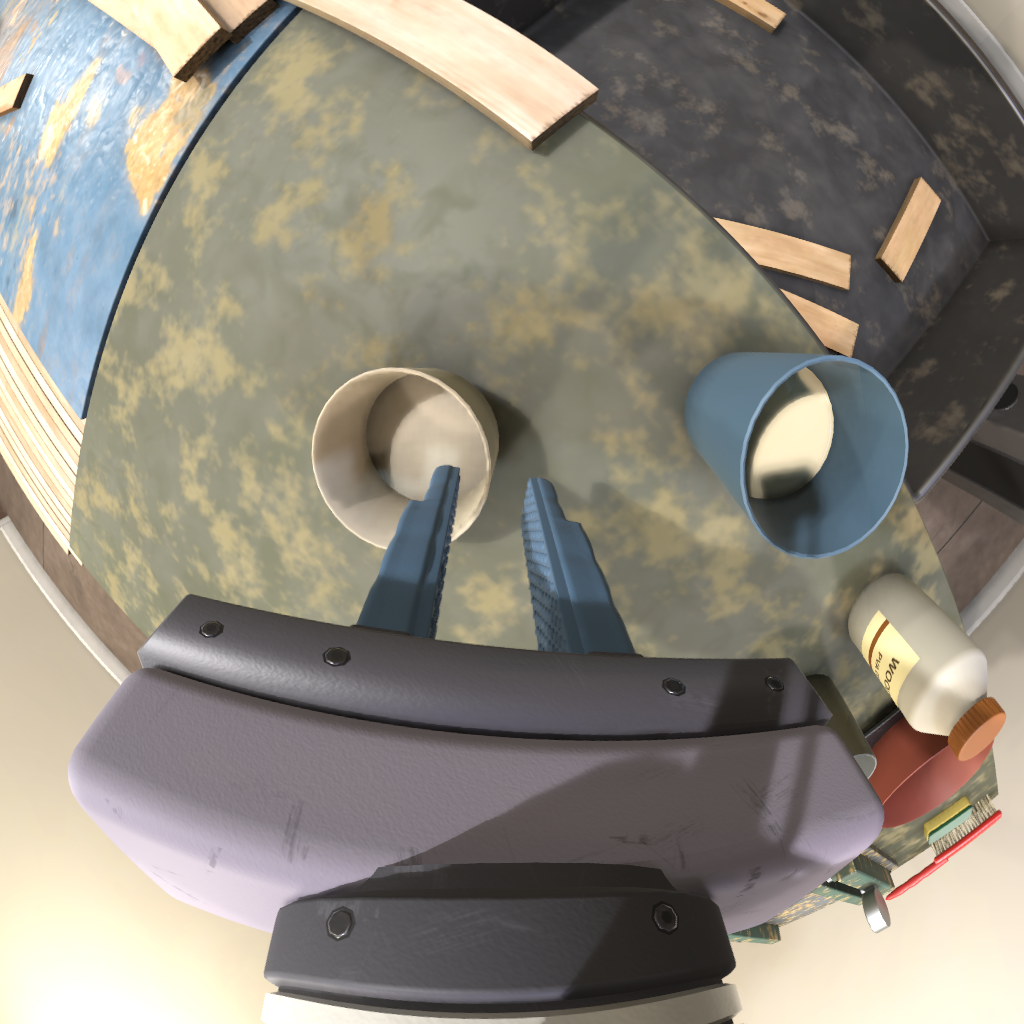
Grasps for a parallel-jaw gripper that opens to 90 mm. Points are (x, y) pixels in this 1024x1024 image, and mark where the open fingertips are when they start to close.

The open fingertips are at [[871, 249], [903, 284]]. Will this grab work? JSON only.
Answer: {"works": false, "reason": "off_balance"}

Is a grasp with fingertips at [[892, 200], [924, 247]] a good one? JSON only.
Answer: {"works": true}

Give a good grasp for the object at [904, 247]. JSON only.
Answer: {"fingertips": [[889, 204], [920, 259]]}

